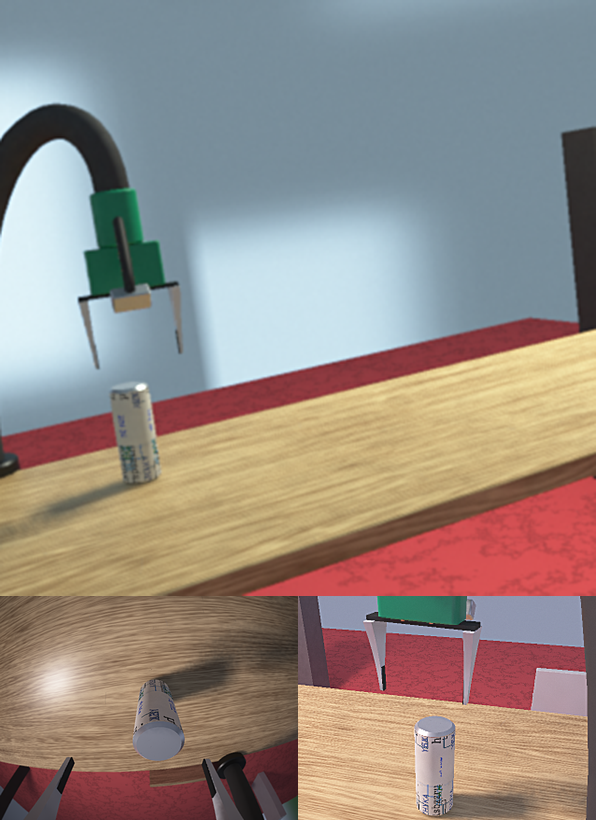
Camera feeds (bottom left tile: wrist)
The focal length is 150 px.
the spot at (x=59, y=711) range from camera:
11.2 inches
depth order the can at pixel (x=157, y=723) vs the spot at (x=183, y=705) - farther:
The spot at (x=183, y=705)
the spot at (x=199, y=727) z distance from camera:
11.9 inches
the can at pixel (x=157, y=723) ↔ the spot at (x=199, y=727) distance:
7.5 inches
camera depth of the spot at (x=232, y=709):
11.1 inches
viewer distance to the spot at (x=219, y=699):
10.7 inches
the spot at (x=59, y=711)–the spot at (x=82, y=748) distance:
4.2 inches
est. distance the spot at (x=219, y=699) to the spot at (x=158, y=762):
7.8 inches
